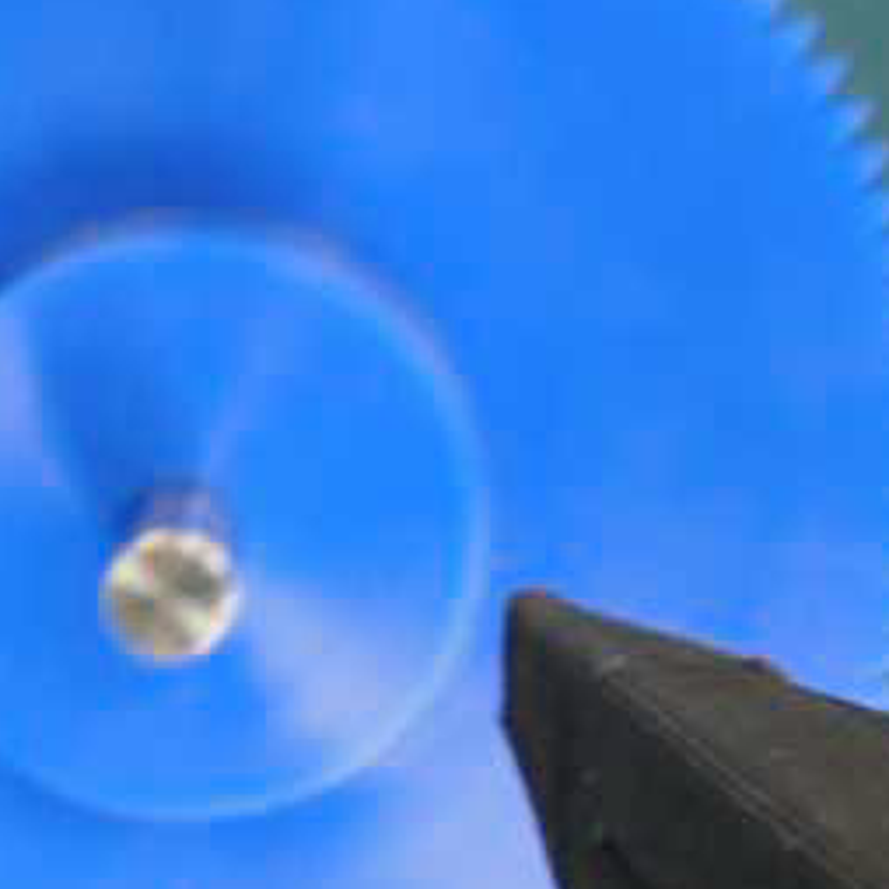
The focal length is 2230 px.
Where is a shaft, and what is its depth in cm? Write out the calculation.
Pixel: (169, 582)
Opposite edges: (171, 495), (171, 663)
Apparent size = 663 − 495 = 168 px
Actual size ≈ 1.6 cm
Distance from the camera = focal length × actual size / apparent size = 2230 × 1.6 / 168 = 21.2 cm
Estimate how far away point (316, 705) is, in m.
0.22
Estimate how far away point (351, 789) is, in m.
0.23
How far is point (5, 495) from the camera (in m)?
0.21
